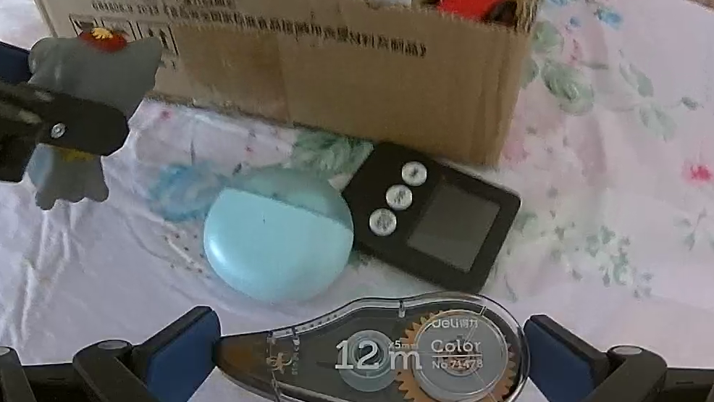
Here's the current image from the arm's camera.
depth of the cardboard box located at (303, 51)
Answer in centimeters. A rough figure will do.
21 centimeters, roughly.
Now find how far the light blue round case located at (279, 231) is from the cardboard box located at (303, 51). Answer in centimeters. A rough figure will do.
They're about 7 centimeters apart.
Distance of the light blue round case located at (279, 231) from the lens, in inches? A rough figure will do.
8 inches from the camera.
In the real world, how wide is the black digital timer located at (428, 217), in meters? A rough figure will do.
0.07 meters or so.
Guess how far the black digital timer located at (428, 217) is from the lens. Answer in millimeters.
It's roughly 214 millimeters from the lens.
